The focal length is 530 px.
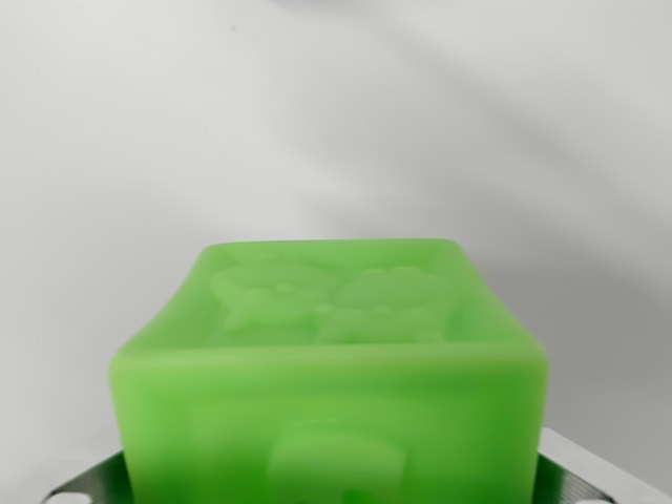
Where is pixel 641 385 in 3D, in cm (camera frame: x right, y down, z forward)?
(12.4, 5.5, 22.4)

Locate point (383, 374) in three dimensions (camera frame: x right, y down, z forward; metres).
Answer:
(0.005, 0.016, 0.070)

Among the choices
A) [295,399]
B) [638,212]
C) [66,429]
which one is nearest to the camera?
[295,399]

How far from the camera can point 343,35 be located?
185 millimetres

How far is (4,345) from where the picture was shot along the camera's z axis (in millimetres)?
216

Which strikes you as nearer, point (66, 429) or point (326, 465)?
point (326, 465)

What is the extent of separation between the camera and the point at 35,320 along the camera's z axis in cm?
21.3

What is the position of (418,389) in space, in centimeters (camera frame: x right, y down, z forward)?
(1.0, 1.8, 7.1)

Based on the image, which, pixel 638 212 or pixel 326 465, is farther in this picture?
pixel 638 212

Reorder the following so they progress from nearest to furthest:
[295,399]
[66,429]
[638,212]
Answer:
[295,399]
[638,212]
[66,429]

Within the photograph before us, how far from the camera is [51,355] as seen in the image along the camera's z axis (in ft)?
0.712

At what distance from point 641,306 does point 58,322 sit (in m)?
0.233

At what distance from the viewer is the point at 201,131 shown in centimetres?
19.3

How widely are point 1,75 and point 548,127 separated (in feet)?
0.640

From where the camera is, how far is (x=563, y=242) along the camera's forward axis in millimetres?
206

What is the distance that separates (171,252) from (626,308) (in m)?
0.181

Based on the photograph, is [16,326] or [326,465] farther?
[16,326]

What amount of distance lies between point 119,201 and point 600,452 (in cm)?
22.4

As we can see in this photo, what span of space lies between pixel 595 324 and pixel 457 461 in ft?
0.539

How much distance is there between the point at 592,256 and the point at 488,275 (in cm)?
4.0

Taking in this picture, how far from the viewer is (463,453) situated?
0.076 metres

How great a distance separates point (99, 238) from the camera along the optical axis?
0.204 metres

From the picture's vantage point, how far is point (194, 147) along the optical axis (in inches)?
7.67
